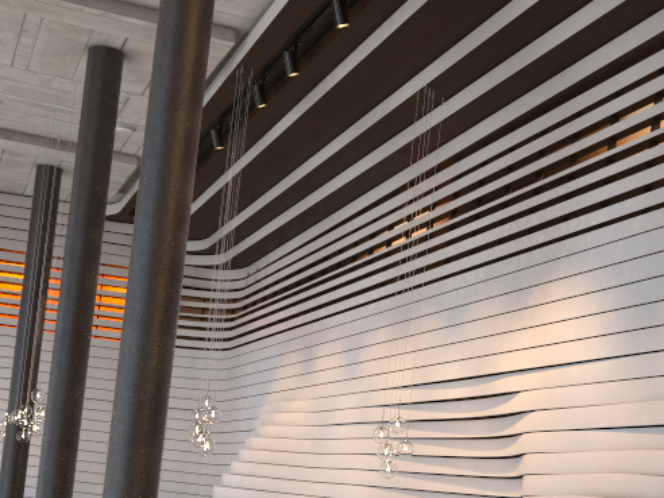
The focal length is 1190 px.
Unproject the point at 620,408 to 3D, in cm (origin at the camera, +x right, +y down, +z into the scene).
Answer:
(209, 114, 856)

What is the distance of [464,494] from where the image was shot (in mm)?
12443

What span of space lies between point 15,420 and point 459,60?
6.38 m

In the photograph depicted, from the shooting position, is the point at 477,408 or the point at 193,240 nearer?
the point at 477,408

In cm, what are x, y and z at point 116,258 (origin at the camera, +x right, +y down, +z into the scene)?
(-372, 18, 2084)

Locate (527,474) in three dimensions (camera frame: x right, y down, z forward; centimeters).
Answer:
(165, 188, 989)

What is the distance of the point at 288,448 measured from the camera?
15.4 metres

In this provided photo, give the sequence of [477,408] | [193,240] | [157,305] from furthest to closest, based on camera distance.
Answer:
[193,240] → [477,408] → [157,305]

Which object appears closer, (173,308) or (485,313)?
(173,308)

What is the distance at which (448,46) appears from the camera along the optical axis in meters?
11.2

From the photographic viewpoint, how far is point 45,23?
12479 mm

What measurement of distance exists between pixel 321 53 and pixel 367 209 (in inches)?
128

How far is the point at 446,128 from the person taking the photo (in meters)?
12.3

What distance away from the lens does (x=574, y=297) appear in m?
9.59

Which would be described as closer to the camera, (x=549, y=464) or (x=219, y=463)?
(x=549, y=464)

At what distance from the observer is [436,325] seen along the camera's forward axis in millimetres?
12070

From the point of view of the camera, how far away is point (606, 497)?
789 centimetres

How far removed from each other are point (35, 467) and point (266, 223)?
6121 millimetres

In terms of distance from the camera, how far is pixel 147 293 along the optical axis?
813 cm

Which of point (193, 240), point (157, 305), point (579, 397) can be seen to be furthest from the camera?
point (193, 240)

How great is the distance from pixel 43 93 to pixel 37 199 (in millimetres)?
2995

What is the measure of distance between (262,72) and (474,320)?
3855mm

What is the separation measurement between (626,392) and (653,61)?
2.52 meters
